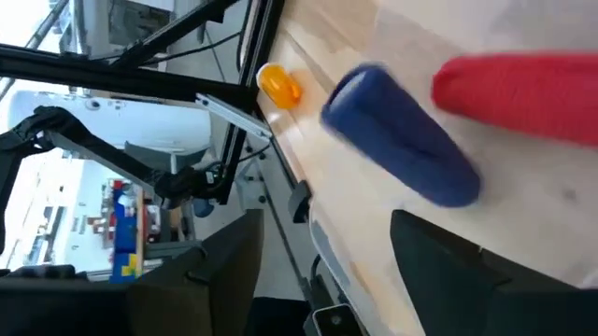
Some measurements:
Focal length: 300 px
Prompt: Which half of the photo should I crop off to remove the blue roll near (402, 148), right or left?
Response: Right.

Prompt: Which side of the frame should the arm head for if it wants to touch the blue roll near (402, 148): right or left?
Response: Right.

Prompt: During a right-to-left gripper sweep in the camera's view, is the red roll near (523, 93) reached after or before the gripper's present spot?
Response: Before.

